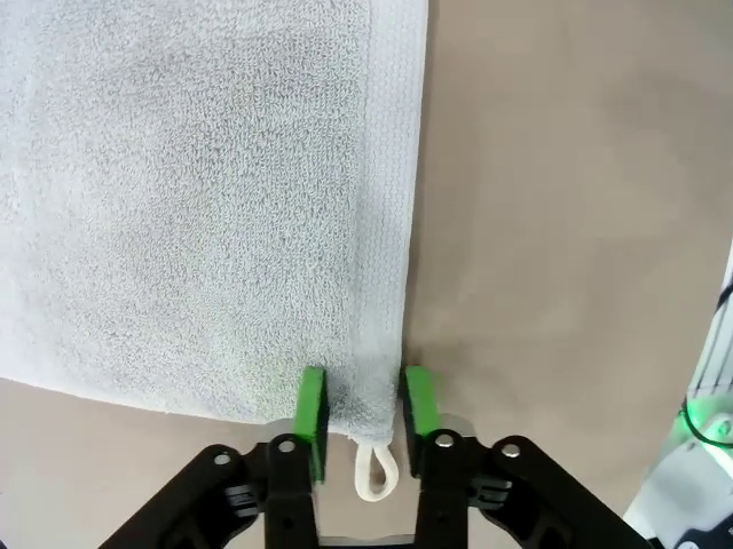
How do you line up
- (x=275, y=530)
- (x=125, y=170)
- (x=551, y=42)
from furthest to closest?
(x=125, y=170), (x=551, y=42), (x=275, y=530)

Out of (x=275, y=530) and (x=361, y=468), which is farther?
(x=361, y=468)

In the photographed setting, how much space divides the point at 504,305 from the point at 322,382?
0.070m

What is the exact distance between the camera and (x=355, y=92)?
121mm

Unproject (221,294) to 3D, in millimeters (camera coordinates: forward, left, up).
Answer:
(147, 53, -5)

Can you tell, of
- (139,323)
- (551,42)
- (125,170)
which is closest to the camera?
(551,42)

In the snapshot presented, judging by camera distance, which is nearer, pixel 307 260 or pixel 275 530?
pixel 275 530

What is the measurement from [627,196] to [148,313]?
18.9 centimetres

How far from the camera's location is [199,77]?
0.120m

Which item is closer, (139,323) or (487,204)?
(487,204)

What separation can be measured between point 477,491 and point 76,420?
0.669 ft

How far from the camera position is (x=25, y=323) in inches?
6.23

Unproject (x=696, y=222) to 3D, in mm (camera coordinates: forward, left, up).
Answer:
(128, -133, 24)

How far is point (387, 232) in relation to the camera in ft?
0.451

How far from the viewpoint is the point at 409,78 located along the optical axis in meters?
0.119

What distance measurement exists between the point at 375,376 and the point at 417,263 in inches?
1.88

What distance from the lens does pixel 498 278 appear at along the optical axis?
0.141 meters

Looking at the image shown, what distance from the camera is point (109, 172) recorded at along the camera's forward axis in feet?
0.435

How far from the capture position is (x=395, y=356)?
0.153m

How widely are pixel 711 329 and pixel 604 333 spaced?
275 mm

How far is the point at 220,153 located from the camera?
0.427ft

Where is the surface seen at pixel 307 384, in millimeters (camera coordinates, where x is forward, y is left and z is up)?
(137, 20, -35)

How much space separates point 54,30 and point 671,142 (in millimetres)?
247
